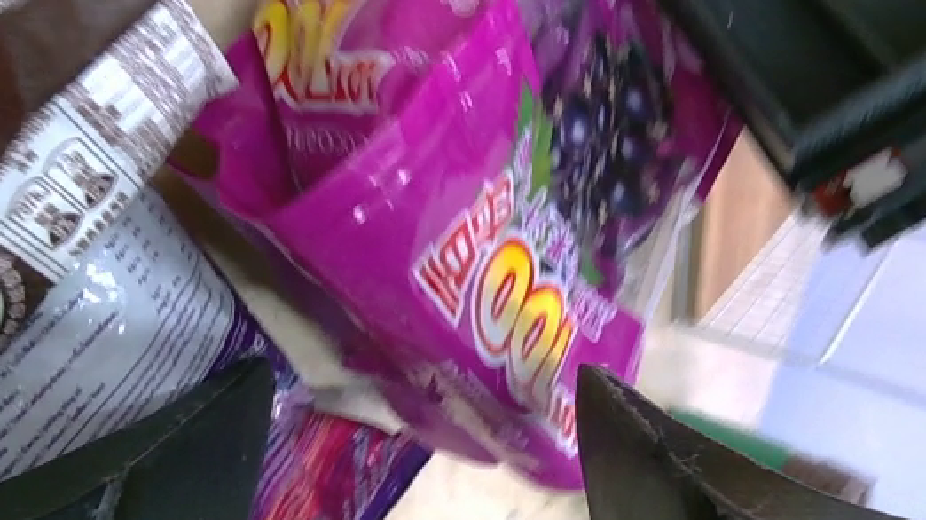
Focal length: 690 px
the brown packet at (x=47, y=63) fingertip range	0.092m
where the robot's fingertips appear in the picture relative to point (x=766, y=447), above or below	above
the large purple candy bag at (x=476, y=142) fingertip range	0.057m
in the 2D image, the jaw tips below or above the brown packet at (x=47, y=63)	below
